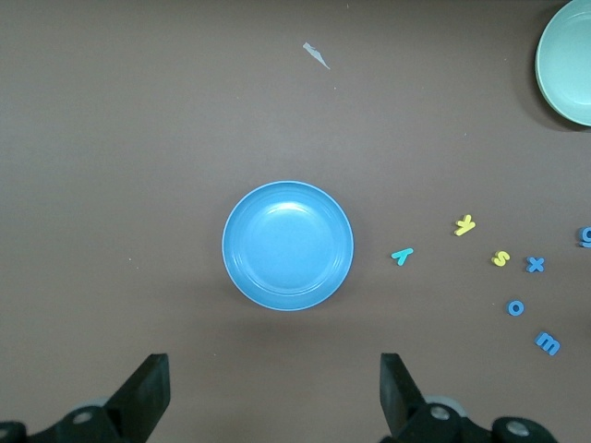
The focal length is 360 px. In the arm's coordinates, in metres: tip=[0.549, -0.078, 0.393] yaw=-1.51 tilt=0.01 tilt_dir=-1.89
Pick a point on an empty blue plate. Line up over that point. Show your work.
Empty blue plate: pixel (287, 245)
Where the gripper would land: (290, 242)
Gap right in the image ≈ -0.004 m
Gap up in the image ≈ -0.004 m
Image right, in the arm's axes = (cos(yaw), sin(yaw)) = (cos(-1.51), sin(-1.51)) = (0.061, -0.998)
Image up, in the arm's axes = (-sin(yaw), cos(yaw)) = (0.998, 0.061)
Move = gap right × image right + gap up × image up = -0.004 × (0.061, -0.998) + (-0.004) × (0.998, 0.061) = (-0.004, 0.004) m
Target = tip + move = (0.549, -0.078) + (-0.004, 0.004) = (0.545, -0.074) m
Length of the move = √((-0.004)² + 0.004²) = 0.006 m
Lined up before the move (within 0.02 m)? 0.006 < 0.02, so yes
